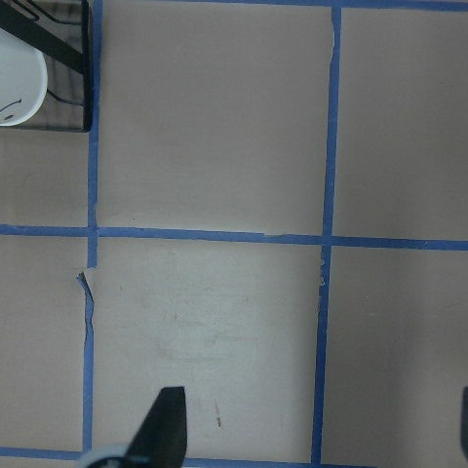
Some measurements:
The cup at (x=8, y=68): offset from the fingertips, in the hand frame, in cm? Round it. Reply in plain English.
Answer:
22 centimetres left, 16 centimetres up and 20 centimetres forward in the hand's frame.
